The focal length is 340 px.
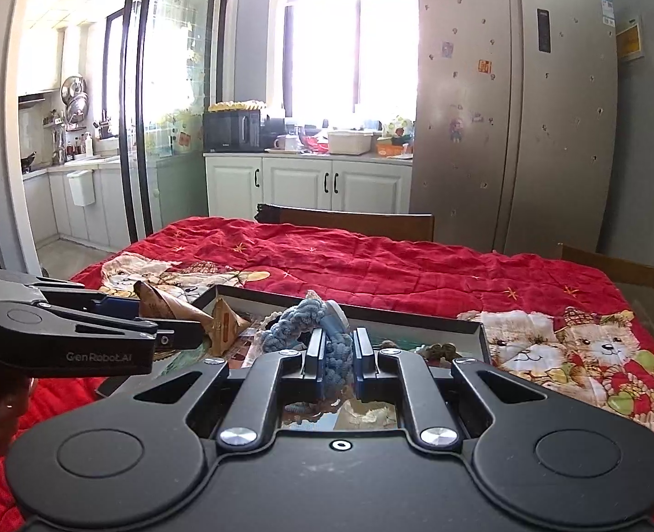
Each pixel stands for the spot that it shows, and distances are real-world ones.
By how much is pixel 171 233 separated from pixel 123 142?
4.489ft

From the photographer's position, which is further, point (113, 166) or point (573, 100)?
point (113, 166)

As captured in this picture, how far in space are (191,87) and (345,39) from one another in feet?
3.681

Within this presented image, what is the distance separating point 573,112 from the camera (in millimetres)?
1039

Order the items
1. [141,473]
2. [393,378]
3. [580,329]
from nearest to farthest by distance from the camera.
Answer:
[141,473] < [393,378] < [580,329]

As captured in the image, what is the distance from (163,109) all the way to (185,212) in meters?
0.738

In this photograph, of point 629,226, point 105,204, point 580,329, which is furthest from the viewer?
point 105,204

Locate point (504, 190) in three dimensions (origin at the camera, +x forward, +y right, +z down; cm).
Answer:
(127.4, 74.5, -31.4)

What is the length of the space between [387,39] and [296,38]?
0.672 m

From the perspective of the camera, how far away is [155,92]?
68.77 inches

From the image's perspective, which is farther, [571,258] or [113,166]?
[113,166]

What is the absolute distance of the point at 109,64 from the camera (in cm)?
269.3

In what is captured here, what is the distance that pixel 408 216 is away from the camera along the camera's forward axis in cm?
79.3

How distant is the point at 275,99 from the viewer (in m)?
2.220

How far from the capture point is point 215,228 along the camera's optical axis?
720 mm

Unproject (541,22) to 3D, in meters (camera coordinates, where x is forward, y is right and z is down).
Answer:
(0.928, 0.882, -1.002)

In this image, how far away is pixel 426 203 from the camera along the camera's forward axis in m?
1.414

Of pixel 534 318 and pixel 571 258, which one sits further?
pixel 571 258

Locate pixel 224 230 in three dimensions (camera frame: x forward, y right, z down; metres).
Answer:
(0.702, -0.217, -0.075)

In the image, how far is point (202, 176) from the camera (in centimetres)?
229.5

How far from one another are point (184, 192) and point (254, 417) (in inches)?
94.82

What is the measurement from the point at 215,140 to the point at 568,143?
2.049 meters

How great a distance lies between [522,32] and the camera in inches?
38.75
